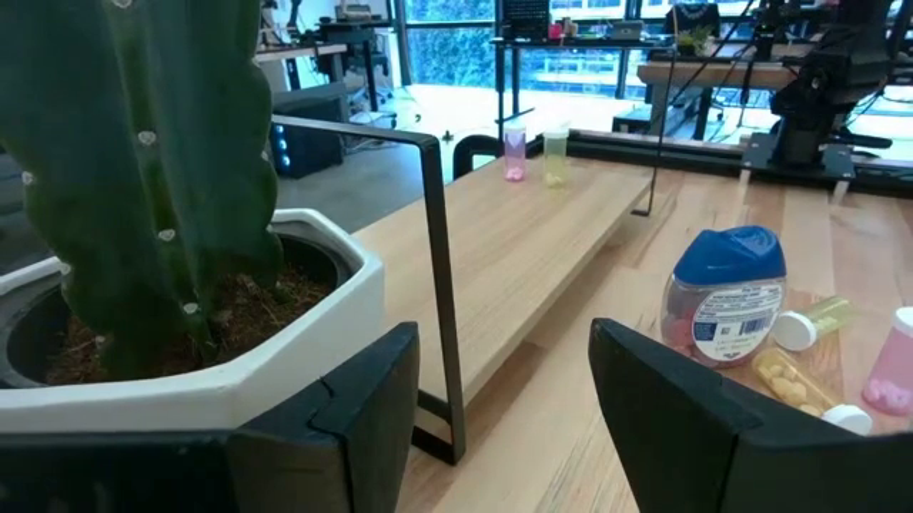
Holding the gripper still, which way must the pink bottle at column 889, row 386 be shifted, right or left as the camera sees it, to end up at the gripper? left
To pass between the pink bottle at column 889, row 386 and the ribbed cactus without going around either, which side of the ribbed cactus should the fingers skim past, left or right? right
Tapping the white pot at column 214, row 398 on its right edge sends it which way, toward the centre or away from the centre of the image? away from the centre
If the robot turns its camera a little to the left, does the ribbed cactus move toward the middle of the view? yes
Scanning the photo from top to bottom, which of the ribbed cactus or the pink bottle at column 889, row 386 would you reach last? the pink bottle
